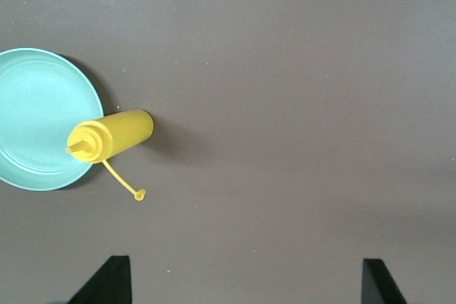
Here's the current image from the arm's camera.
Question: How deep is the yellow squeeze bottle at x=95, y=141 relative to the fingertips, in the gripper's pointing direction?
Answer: The yellow squeeze bottle at x=95, y=141: 24.1 centimetres.

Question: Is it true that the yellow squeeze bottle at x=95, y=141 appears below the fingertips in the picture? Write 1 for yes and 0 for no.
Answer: 0.

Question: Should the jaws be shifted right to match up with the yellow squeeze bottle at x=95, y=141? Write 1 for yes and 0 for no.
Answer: 0

